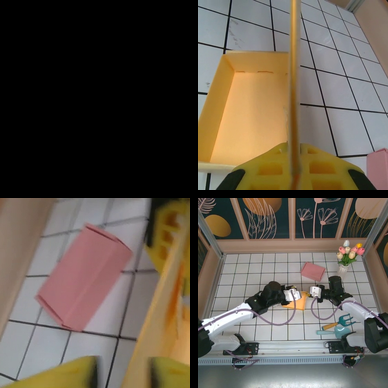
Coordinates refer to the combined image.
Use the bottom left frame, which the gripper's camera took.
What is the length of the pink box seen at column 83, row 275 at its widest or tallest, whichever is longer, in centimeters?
15.5
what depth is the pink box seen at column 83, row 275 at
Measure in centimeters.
41.6
